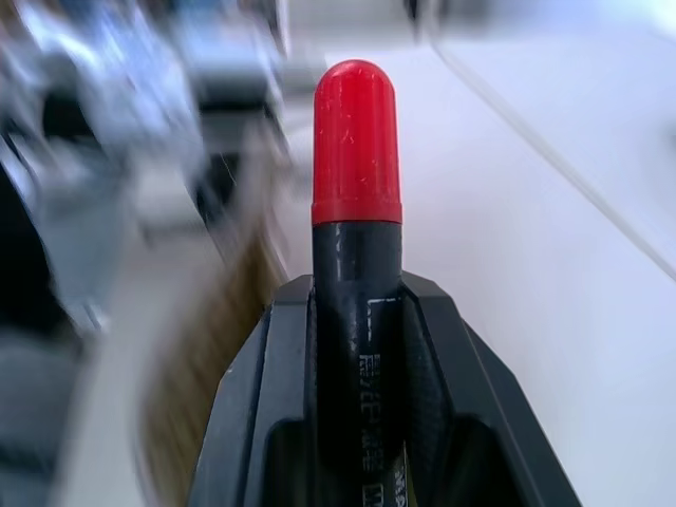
quick check: the black marker @ x=355, y=316 or the spot at x=659, y=274 closer to cam?
A. the spot at x=659, y=274 B. the black marker @ x=355, y=316
B
Does the camera see the spot at x=566, y=191 from a shorter distance than the spot at x=346, y=488?
A. No B. Yes
A
What distance separates the spot at x=387, y=91 from the camera?
A. 0.04 m B. 0.09 m
B
What is the distance between the camera and the spot at x=357, y=224?
A. 0.08 m B. 0.16 m C. 0.33 m D. 0.04 m
A
Estimate the real-world distance between the spot at x=659, y=274 and the black marker @ x=355, y=316.
A. 0.59 m B. 0.99 m C. 0.35 m D. 1.66 m
C
How far off is the spot at x=357, y=224 from the spot at x=566, y=191?
A. 0.38 m B. 0.67 m
A
What depth does the camera see the spot at x=327, y=224 at?
A. 0.21 m B. 0.13 m C. 0.08 m
C
